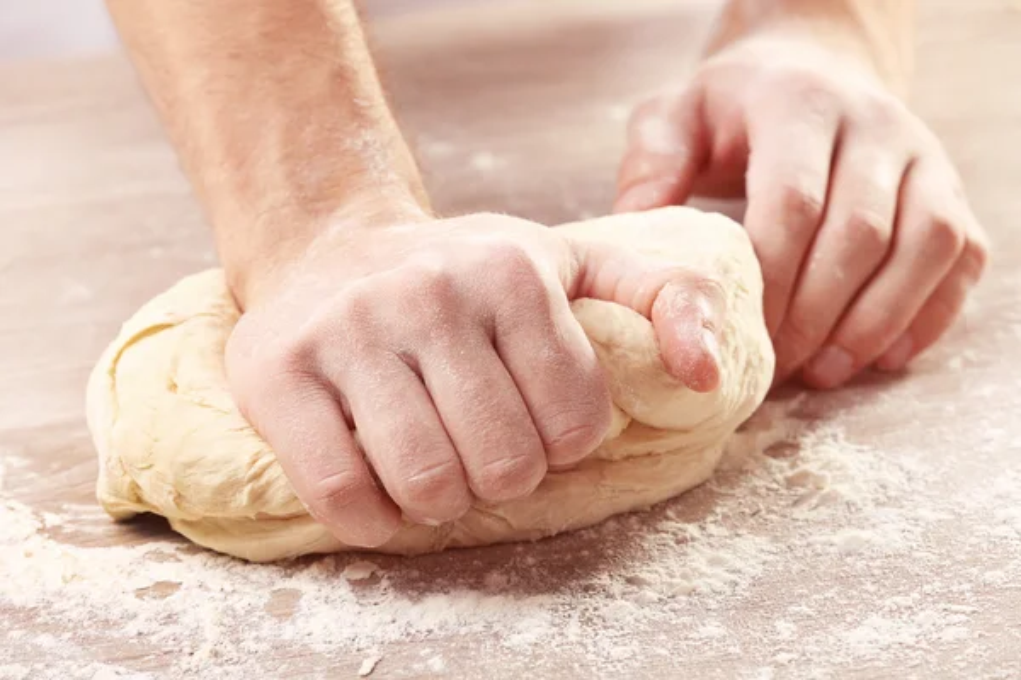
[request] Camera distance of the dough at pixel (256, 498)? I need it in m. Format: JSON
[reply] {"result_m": 0.500}
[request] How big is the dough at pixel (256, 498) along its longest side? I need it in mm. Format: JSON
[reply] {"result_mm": 195}
